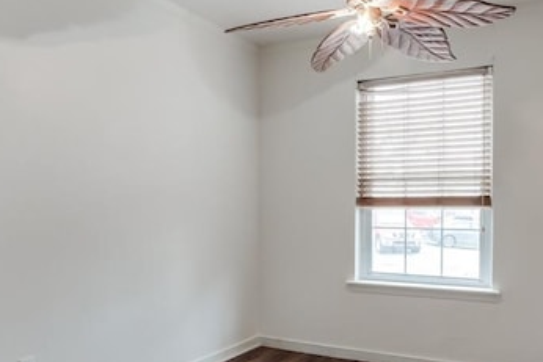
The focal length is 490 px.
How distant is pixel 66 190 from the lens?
2772 mm

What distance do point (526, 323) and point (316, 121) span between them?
6.94ft

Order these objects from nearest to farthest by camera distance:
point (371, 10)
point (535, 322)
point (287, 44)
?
1. point (371, 10)
2. point (535, 322)
3. point (287, 44)

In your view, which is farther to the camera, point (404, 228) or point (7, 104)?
point (404, 228)

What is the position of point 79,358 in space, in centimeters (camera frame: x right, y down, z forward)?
(-101, 96, 277)

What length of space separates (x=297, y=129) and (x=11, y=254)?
214cm

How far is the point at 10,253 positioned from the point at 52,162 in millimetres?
489

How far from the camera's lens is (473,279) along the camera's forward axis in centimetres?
316

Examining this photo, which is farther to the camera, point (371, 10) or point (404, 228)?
point (404, 228)

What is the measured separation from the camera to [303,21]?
8.25 ft

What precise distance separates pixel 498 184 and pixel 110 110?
7.89 ft

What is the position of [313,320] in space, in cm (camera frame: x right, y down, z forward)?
(33, 110, 379)

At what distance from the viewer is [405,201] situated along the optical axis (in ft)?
11.2

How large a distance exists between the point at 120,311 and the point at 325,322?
59.7 inches

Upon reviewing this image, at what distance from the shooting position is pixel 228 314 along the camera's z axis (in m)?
3.77

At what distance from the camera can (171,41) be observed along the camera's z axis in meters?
3.40

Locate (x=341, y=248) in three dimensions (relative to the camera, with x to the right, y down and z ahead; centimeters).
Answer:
(54, 52, 368)

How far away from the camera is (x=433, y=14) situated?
2214 millimetres

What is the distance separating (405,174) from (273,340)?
5.72ft

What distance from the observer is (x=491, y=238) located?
3056 millimetres

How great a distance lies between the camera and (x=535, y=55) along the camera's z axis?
9.63 ft

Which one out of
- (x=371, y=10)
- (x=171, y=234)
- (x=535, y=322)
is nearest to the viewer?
(x=371, y=10)
